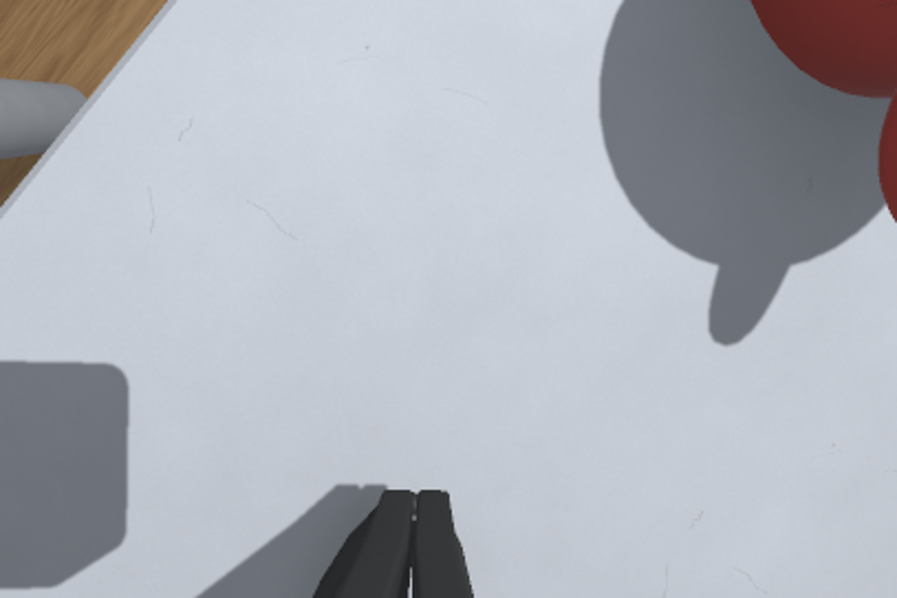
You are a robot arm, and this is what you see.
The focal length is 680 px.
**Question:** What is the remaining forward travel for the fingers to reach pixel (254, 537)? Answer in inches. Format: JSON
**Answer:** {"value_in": 0.7}

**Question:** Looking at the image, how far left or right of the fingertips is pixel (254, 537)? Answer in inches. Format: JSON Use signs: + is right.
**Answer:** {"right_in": -1.6}

